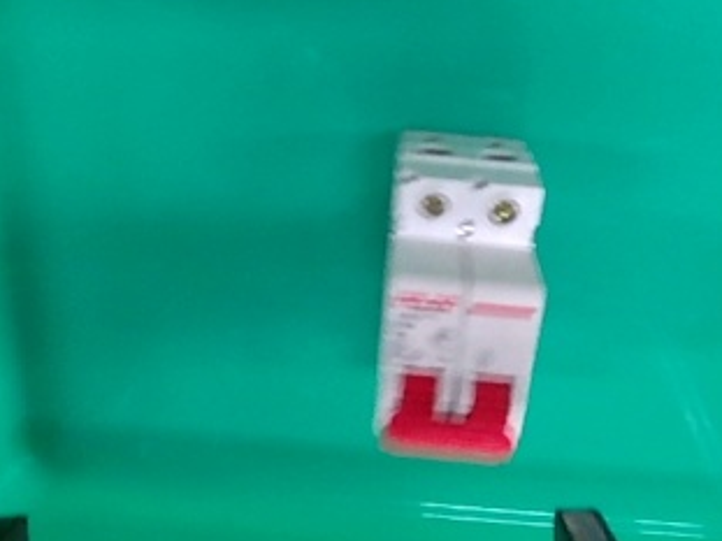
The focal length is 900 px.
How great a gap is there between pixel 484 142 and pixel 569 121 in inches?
1.03

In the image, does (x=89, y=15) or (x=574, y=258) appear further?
(x=574, y=258)

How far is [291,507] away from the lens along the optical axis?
324 millimetres

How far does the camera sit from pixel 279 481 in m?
0.325

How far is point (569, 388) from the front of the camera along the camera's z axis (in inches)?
11.87

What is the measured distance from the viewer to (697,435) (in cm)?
30.7

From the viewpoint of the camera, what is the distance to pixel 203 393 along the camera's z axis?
12.27 inches

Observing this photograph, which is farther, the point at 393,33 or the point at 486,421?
the point at 393,33

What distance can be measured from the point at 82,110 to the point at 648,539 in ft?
0.780

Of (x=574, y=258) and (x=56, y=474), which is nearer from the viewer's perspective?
(x=574, y=258)

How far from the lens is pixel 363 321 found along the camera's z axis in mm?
295

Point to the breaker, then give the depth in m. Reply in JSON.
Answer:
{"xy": [463, 296], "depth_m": 0.215}

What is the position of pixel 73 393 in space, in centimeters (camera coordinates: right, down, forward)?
(-10.0, 4.2, 31.5)

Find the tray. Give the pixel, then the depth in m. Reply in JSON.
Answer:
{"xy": [68, 105], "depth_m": 0.265}

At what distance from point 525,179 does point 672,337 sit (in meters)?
0.091

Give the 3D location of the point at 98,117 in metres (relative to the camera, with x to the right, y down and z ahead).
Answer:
(-0.079, -0.046, 0.266)

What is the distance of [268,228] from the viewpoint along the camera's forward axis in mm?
281

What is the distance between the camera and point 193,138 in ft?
0.879

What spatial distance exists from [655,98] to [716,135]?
0.85 inches
